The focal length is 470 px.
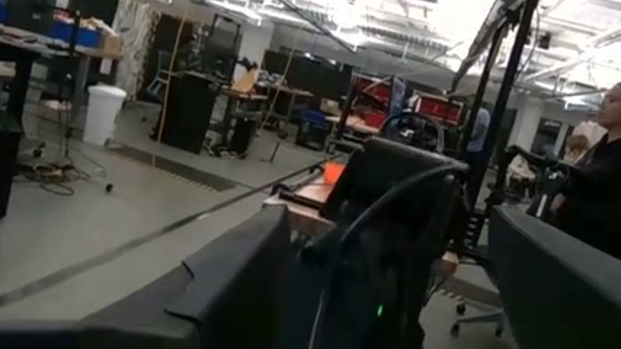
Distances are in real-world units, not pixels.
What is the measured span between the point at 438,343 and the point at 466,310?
575 mm

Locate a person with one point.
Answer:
(618, 175)

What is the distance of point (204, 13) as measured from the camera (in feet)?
19.830

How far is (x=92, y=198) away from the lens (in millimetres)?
3952

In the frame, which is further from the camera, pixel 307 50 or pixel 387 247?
pixel 307 50

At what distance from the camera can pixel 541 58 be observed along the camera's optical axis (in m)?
5.336

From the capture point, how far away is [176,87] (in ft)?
19.575

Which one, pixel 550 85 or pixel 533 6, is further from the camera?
pixel 550 85

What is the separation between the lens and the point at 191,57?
19.849 ft

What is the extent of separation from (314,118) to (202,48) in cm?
169.0

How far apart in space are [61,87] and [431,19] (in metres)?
4.344

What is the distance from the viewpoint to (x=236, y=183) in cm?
530.3

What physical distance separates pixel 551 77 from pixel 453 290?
317.9cm

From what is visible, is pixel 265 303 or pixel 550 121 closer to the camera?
pixel 265 303

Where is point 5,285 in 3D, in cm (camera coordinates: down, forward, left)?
(55.7, 253.4, 153.4)

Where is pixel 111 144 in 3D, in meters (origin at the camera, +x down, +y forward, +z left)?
(-0.350, 5.591, 2.273)

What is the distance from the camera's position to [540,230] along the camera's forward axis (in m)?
0.087

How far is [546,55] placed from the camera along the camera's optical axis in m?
5.312
